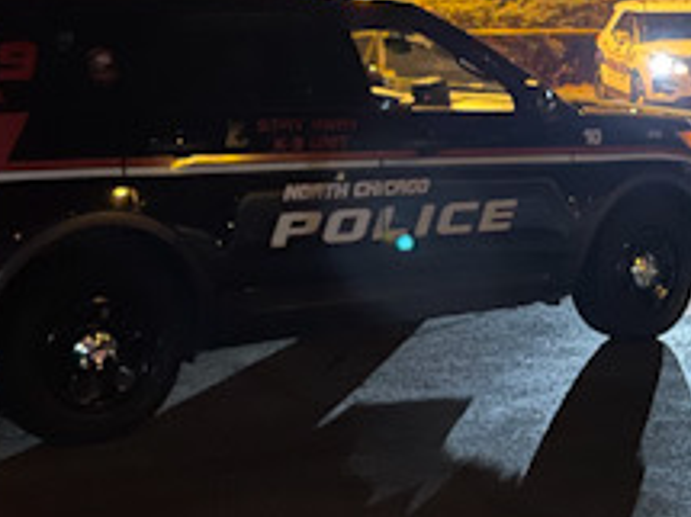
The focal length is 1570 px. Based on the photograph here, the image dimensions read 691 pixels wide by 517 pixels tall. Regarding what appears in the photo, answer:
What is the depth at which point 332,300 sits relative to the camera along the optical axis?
631cm

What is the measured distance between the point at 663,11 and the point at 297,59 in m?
14.0

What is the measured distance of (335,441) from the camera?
593 centimetres

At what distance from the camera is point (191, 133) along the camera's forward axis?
19.5 feet

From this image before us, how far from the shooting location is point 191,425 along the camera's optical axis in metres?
6.23

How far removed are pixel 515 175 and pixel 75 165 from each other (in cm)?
197

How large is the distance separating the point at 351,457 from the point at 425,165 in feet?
4.45

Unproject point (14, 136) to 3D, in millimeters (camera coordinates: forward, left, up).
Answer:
(5630, 1146, 432)

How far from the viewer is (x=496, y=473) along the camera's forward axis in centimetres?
547

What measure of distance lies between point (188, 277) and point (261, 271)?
1.00 feet

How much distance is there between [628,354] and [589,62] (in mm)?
21632

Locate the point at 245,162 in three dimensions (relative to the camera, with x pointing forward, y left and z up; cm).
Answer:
(604, 37, 37)

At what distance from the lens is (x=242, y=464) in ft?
18.7

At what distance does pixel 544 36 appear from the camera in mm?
27527

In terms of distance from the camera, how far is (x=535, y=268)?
6.87m

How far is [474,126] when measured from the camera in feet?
21.7

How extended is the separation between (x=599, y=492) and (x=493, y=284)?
5.57 ft

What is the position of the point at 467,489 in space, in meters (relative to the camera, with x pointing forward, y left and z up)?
(5.32, -0.41, -0.77)
